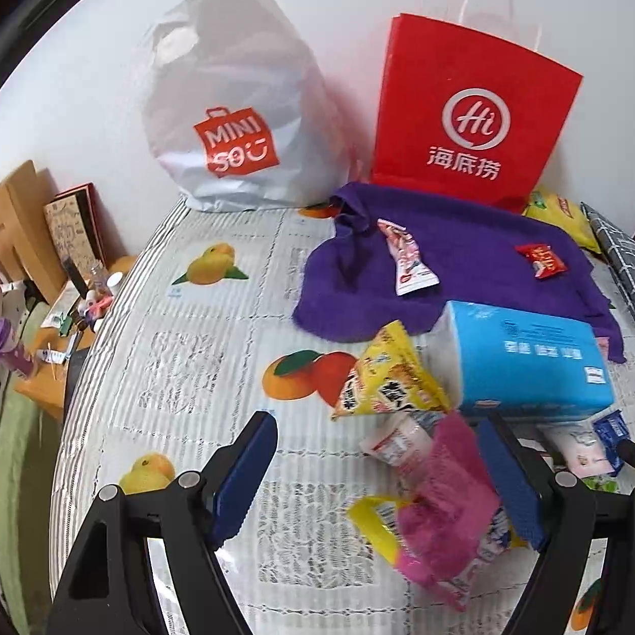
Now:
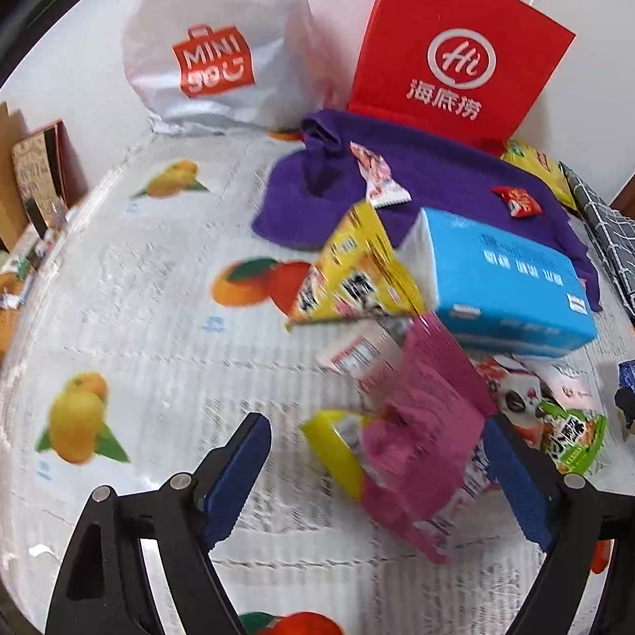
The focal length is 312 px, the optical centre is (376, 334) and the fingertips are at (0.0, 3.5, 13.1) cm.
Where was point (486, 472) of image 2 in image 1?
[500, 541]
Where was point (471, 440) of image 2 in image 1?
[486, 519]
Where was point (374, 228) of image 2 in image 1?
[403, 343]
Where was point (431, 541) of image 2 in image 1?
[453, 595]
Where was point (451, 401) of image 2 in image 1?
[469, 489]
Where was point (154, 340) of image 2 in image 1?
[211, 428]
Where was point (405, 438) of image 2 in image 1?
[431, 520]
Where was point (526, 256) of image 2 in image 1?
[546, 336]
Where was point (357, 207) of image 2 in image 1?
[388, 326]
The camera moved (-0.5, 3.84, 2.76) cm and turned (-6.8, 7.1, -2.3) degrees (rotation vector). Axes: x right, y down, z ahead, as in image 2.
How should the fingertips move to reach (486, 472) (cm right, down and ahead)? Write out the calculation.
Same point in image 1: (500, 541)
Lens distortion: too large to triangulate
Depth by eye ≈ 13.5 cm
Right of the camera ≈ 5.4 cm
Down from the camera ≈ 6.7 cm
From the fingertips = (right, down, depth) - fingertips = (5.4, 6.7, 13.5) - (0.0, 3.5, 13.1) = (5.4, 3.2, 0.4) cm
Between the fingers? no
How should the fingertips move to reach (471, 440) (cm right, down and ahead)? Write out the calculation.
Same point in image 1: (486, 519)
Lens distortion: too large to triangulate
Depth by eye ≈ 12.5 cm
Right of the camera ≈ 4.1 cm
Down from the camera ≈ 4.6 cm
From the fingertips = (right, down, depth) - fingertips = (4.1, 4.6, 12.5) - (0.0, 3.5, 13.1) = (4.1, 1.1, -0.6) cm
Between the fingers? maybe
